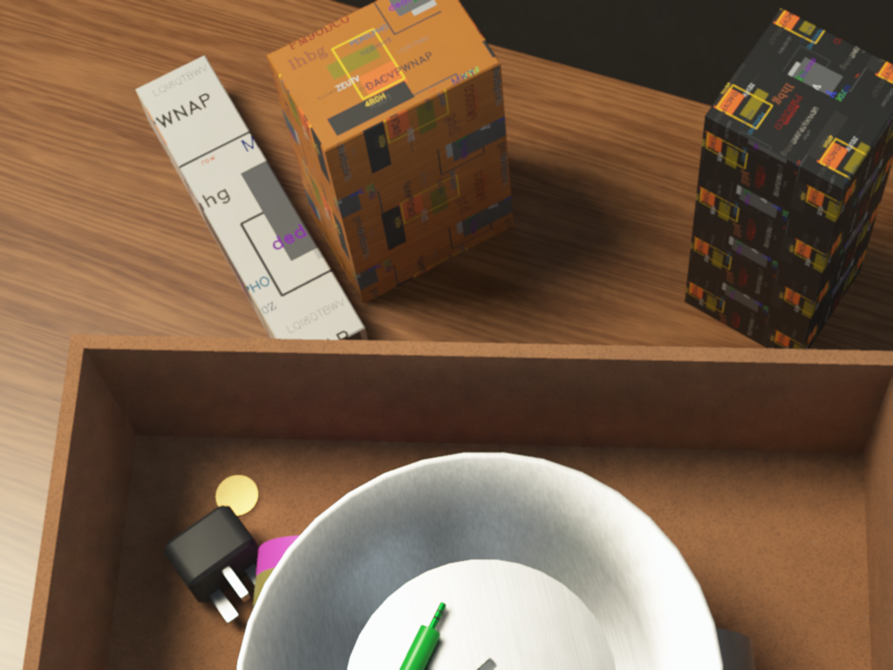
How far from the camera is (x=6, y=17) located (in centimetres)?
113.9

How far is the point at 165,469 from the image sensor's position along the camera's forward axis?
100.9 cm

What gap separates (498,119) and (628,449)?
0.188 m

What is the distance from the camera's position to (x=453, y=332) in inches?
40.70

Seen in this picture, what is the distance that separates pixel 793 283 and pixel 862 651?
0.614ft

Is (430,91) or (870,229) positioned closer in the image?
(430,91)

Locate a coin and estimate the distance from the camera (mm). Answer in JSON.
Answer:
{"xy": [238, 494], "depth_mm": 999}

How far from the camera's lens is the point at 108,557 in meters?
0.966

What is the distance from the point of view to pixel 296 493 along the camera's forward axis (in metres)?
0.999

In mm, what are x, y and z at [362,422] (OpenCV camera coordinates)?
(-44, 46, 984)

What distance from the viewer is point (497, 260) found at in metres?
1.050

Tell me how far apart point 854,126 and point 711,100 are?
1.941ft

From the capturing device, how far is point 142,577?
3.234ft

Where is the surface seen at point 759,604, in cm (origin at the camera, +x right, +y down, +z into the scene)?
(15.8, 13.6, 95.8)

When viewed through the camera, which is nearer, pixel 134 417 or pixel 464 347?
pixel 464 347

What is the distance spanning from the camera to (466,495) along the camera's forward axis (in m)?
0.897

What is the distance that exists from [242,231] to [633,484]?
0.251m

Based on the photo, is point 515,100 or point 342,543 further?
point 515,100

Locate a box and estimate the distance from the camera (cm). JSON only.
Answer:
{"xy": [398, 137], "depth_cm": 91.3}
